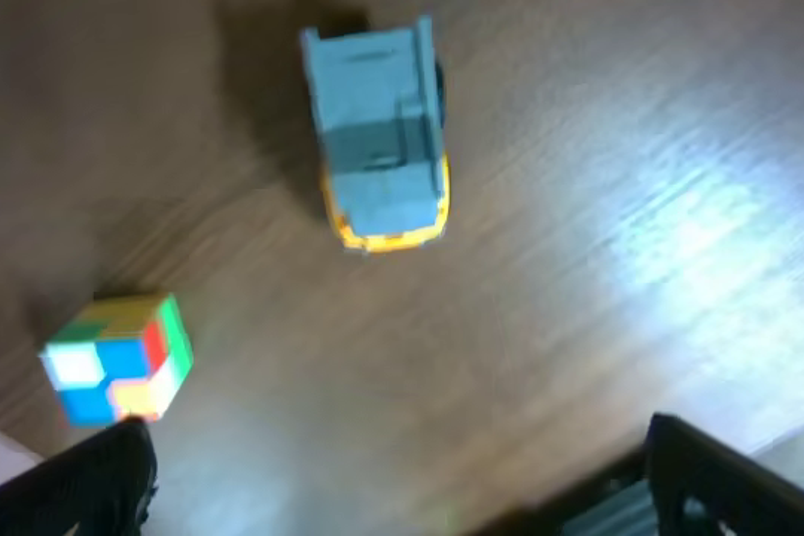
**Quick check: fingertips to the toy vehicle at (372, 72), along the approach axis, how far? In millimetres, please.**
125 millimetres

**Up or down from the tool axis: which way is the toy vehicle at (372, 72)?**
up

